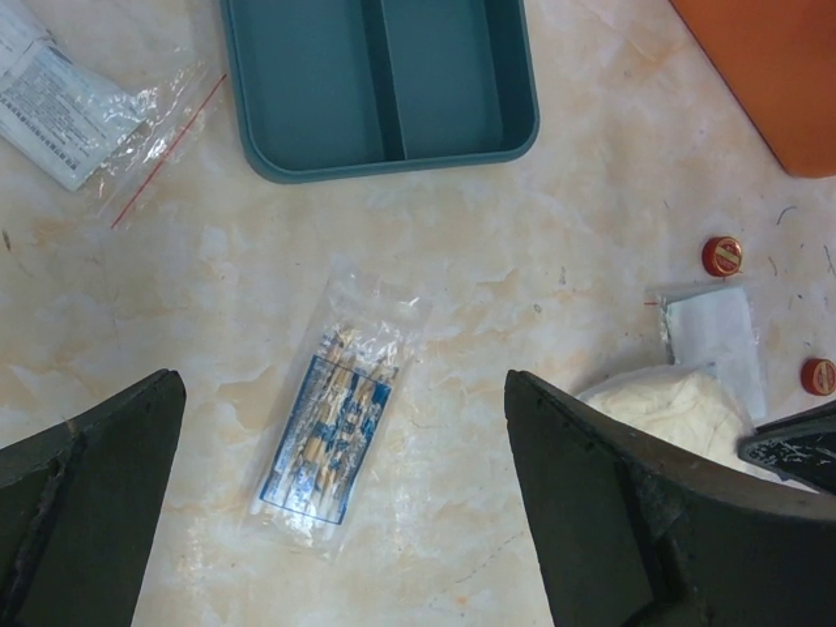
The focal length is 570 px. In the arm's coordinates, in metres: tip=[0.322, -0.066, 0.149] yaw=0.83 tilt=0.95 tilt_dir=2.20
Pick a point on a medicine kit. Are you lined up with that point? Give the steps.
Medicine kit: pixel (797, 79)
Spot straight below the gripper: (268, 366)
Offset right in the image ≈ 0.305 m
Offset up in the image ≈ 0.166 m
Image right, in the arm's axes = (cos(yaw), sin(yaw)) = (cos(0.83), sin(0.83)) = (0.675, 0.738)
Image up, in the arm's axes = (-sin(yaw), cos(yaw)) = (-0.738, 0.675)
Move = offset right × image right + offset up × image up = 0.305 × (0.675, 0.738) + 0.166 × (-0.738, 0.675) = (0.083, 0.337) m
New position = tip + move = (0.322, -0.066) + (0.083, 0.337) = (0.405, 0.271) m
Length of the move = √(0.083² + 0.337²) = 0.347 m
Lined up (within 0.02 m)? 0.347 ≥ 0.02, so no
